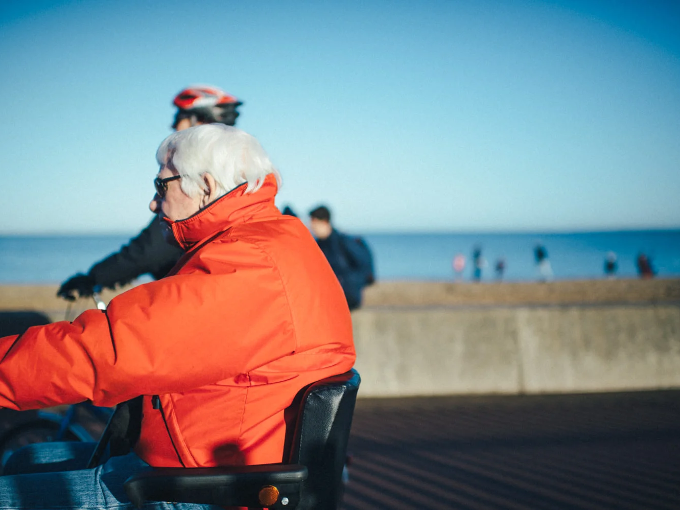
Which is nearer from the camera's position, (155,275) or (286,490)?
(286,490)

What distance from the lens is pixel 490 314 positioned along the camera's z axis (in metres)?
6.76

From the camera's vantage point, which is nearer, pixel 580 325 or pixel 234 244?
pixel 234 244

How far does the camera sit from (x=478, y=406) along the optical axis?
20.5 ft

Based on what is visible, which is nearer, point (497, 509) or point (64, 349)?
point (64, 349)

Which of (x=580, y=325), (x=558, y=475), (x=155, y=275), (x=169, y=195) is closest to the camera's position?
(x=169, y=195)

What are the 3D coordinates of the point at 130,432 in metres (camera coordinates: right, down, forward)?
(-0.83, 0.70, 2.42)

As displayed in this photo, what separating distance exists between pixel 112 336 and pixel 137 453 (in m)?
0.53

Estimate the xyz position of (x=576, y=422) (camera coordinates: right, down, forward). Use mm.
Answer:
(2186, 1550, 5650)

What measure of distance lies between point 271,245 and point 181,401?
0.51 m

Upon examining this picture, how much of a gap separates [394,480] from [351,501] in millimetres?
462

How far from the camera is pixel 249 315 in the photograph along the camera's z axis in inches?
65.6

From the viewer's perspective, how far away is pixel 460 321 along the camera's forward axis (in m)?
6.71

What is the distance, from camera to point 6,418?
5824 mm

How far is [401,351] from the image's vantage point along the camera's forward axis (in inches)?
262

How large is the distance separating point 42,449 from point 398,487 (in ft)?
8.11

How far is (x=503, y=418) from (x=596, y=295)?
20.4 meters

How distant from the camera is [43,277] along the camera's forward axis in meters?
49.9

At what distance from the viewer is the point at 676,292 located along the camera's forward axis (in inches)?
966

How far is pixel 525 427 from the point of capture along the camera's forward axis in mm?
5517

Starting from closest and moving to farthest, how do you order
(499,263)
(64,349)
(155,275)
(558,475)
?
(64,349) → (155,275) → (558,475) → (499,263)

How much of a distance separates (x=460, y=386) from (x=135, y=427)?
15.7 feet

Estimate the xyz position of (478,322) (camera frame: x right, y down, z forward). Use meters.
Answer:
(1.53, 0.75, 6.73)
